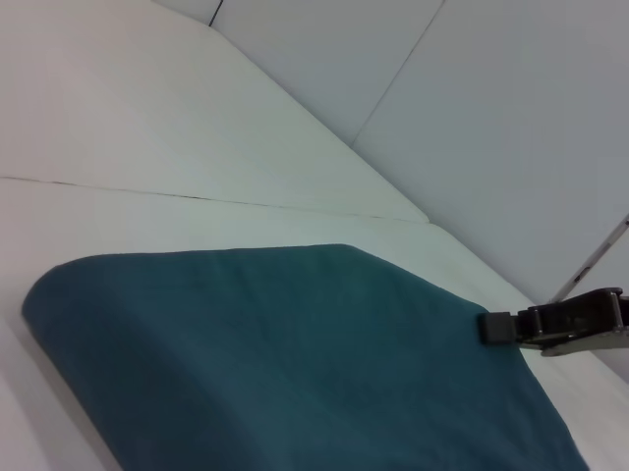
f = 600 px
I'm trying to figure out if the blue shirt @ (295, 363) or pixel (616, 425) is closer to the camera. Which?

Out of the blue shirt @ (295, 363) and pixel (616, 425), closest to the camera is the blue shirt @ (295, 363).

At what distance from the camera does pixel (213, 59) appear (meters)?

The range from the camera to pixel (213, 59) is 0.900 m.

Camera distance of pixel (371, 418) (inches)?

The estimated depth of pixel (371, 418) from the camera is 11.8 in.

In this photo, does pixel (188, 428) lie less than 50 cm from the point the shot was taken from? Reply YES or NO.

YES

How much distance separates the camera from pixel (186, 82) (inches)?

The depth of pixel (186, 82) is 28.6 in.

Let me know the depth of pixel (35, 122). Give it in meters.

Pixel (35, 122) appears at a camera distance of 0.432 m.

